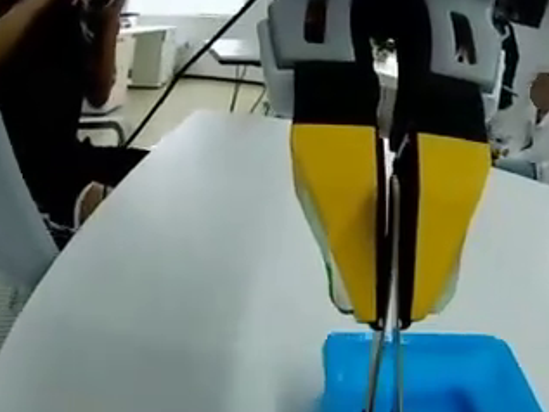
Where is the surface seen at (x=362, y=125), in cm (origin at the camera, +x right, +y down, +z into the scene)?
(2.1, -2.1, 8.9)

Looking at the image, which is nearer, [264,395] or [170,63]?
[264,395]

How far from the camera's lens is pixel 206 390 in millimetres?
207

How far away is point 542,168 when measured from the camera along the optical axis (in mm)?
1776

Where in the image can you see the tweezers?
[378, 379]

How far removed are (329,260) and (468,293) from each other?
11.51 inches

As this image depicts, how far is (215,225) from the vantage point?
37.0cm

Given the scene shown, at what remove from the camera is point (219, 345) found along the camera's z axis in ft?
0.79

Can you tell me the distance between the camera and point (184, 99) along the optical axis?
3.65 metres

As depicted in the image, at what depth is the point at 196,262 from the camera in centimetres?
31.7

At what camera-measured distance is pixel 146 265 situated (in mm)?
306

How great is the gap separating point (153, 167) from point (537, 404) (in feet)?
1.59

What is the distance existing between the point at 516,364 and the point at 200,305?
0.23m

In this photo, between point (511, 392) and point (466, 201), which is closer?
point (466, 201)

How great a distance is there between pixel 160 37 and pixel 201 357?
4162 mm

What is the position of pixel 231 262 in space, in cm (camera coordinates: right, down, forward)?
(-3.9, 4.8, 32.1)

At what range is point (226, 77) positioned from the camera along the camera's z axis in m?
4.36

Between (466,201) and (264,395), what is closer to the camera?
(466,201)
